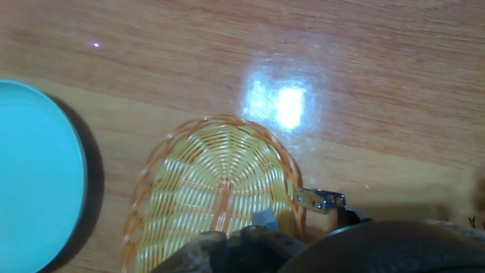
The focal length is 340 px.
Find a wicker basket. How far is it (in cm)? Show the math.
Position in the image: (220, 174)
Opposite edges: (132, 205), (296, 167)
Apparent span = sqrt((296 - 132)^2 + (205 - 167)^2) = 168 px
True span: about 14.4 cm
Depth = focal length * true span / apparent span = 340 * 14.4 / 168 = 29.1 cm
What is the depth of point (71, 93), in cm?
35.7
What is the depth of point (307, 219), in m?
0.306
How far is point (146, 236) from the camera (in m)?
0.309
